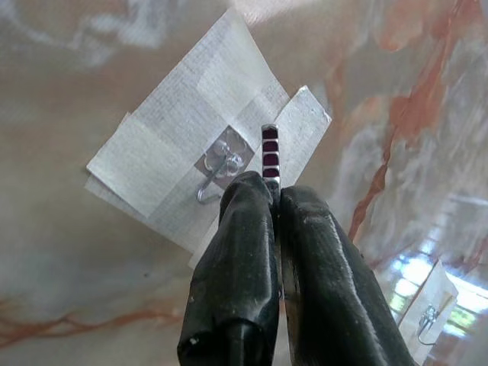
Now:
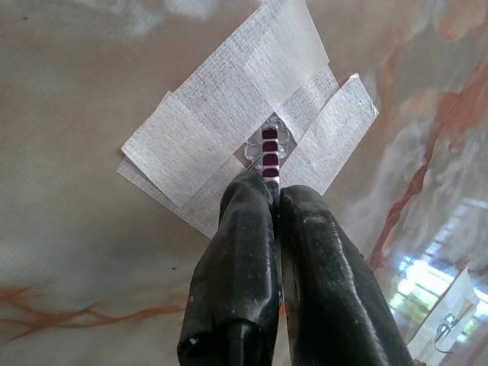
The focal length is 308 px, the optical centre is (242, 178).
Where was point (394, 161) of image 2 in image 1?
[353, 162]
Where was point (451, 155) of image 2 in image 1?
[409, 154]
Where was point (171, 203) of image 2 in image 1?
[139, 213]
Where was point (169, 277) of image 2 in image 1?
[142, 283]
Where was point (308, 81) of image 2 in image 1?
[259, 96]
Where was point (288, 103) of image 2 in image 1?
[242, 116]
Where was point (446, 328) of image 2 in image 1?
[428, 320]
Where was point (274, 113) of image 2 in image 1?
[229, 126]
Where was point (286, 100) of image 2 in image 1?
[239, 113]
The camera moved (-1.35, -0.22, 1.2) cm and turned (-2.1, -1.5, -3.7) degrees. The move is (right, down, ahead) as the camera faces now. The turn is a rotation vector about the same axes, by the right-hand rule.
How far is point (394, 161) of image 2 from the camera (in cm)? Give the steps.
In image 1: (353, 162)
Lens distortion: small
Corrected for the turn = (353, 162) rotated by (2.1, 1.5, 3.7) degrees = (364, 158)
Disparity in x = 364 - 394 = -30 px
Pixels from centre = 364 - 242 = 122 px
Depth = (focal length * move right - pixels from centre * move ahead) / disparity = (308 * (-1.35) - 122 * 1.2) / (-30) = (-415.8 - 146.4) / (-30) = -562.2 / (-30) = 18.7 cm
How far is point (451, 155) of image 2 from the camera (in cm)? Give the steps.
In image 1: (409, 154)
Lens distortion: small
Corrected for the turn = (409, 154) rotated by (2.1, 1.5, 3.7) degrees = (422, 153)
Disparity in x = 422 - 451 = -29 px
Pixels from centre = 422 - 242 = 180 px
Depth = (focal length * move right - pixels from centre * move ahead) / disparity = (308 * (-1.35) - 180 * 1.2) / (-29) = (-415.8 - 216) / (-29) = -631.8 / (-29) = 21.8 cm
